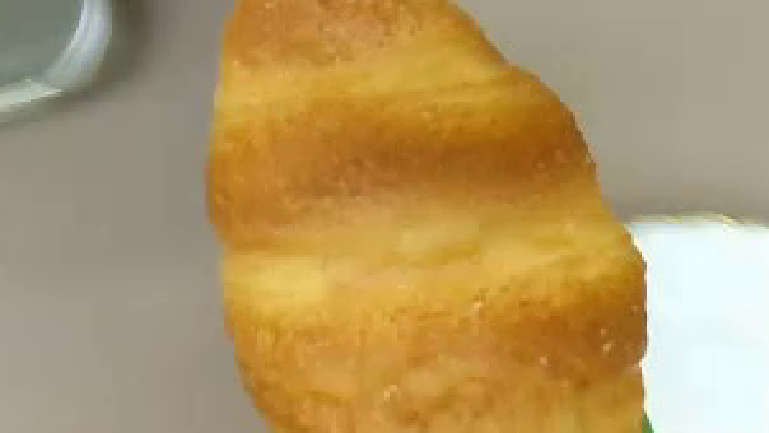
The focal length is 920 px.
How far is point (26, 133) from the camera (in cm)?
33.3
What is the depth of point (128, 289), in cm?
32.9
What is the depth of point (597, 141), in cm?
30.9
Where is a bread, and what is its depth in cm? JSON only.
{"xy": [434, 281], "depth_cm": 10.5}
